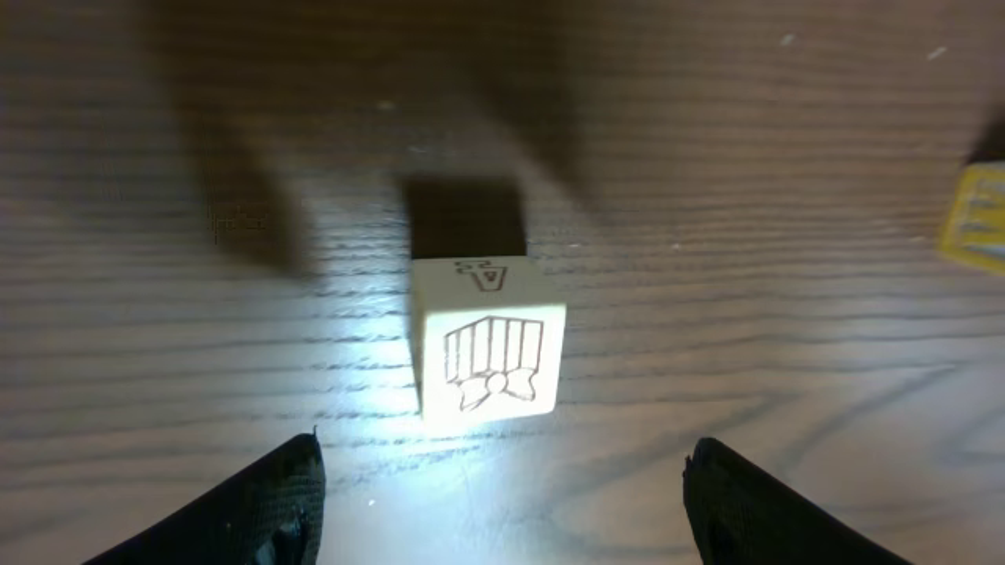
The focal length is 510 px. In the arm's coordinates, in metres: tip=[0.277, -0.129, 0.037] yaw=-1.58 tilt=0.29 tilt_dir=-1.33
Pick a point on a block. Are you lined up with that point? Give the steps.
Block: pixel (487, 300)
Spot straight below the gripper: (477, 404)
Gap right in the picture ≈ 0.003 m
Gap up in the picture ≈ 0.024 m
Picture right, in the arm's axes = (cos(yaw), sin(yaw)) = (cos(-1.58), sin(-1.58)) = (-0.009, -1.000)
Picture up, in the arm's axes = (-sin(yaw), cos(yaw)) = (1.000, -0.009)
Move = gap right * picture right + gap up * picture up = 0.003 * (-0.009, -1.000) + 0.024 * (1.000, -0.009) = (0.024, -0.003) m
Target = tip + move = (0.277, -0.129) + (0.024, -0.003) = (0.301, -0.132) m
Distance to move = sqrt(0.024^2 + (-0.003)^2) = 0.024 m
Lined up (within 0.02 m)? 0.024 >= 0.02, so no
